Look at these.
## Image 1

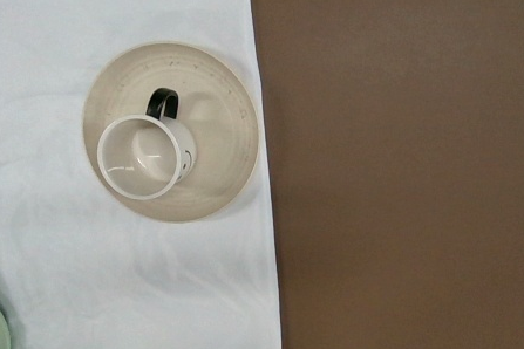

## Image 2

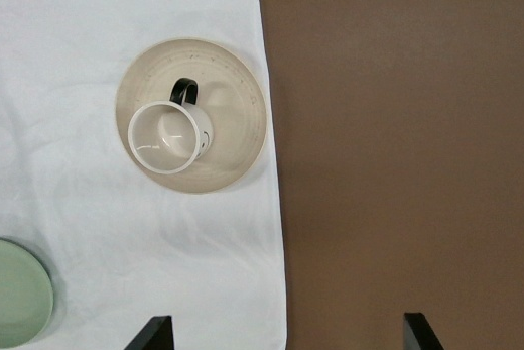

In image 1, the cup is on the left.
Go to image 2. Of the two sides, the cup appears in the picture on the left.
